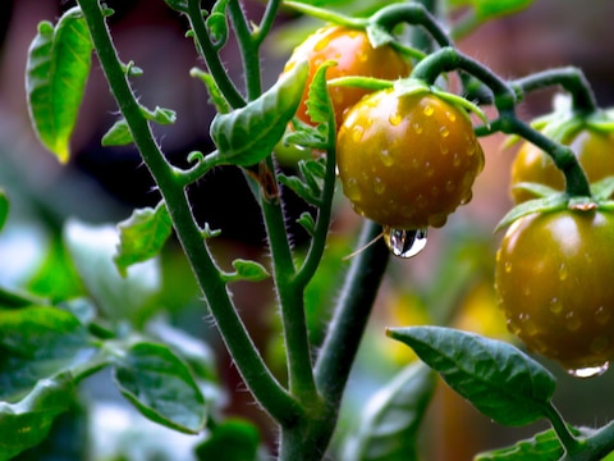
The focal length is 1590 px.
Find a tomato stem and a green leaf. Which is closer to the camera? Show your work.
Tomato stem: at (564, 82), depth ≈ 28.3 cm
Green leaf: at (484, 372), depth ≈ 23.7 cm
Compare the depths: 23.7 < 28.3
Closer to the camera: green leaf
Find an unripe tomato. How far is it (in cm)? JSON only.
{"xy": [573, 286], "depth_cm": 25.1}
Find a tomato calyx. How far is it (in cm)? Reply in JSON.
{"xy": [578, 201], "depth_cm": 25.8}
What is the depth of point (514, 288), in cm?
25.6
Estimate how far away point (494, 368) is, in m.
0.237
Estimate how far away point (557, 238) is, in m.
0.256
